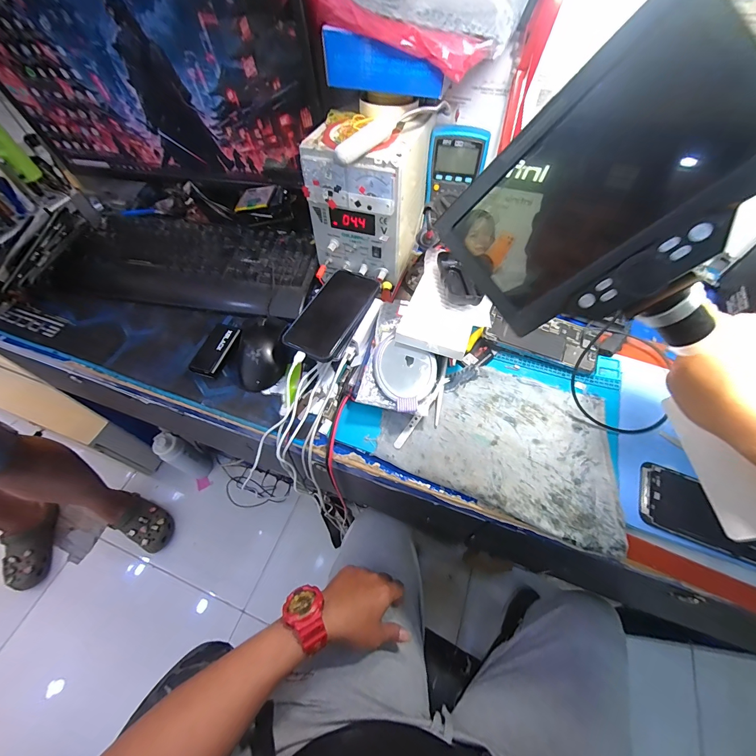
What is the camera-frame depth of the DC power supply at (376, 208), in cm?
53.8
